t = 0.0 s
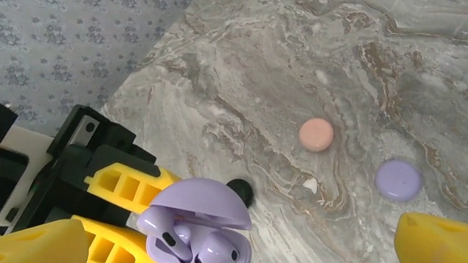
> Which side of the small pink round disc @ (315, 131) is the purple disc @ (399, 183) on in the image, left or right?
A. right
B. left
A
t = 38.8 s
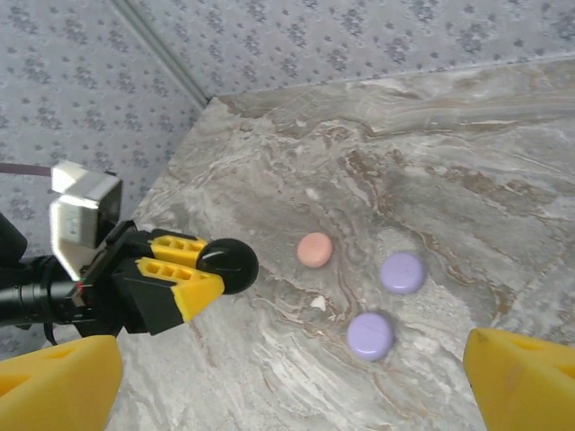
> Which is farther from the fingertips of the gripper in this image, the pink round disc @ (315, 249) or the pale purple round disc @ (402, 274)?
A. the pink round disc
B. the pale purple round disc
A
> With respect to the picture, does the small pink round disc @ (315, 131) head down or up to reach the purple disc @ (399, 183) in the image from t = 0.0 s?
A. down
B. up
A
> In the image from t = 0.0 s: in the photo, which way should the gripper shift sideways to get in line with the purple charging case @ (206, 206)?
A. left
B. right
A
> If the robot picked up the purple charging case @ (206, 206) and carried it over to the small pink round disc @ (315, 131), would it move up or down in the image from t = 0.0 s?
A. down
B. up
B
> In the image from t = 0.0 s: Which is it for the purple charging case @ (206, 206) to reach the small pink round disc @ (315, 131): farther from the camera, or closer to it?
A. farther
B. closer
A
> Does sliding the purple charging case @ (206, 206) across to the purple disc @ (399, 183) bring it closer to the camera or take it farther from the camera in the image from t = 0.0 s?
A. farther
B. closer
A
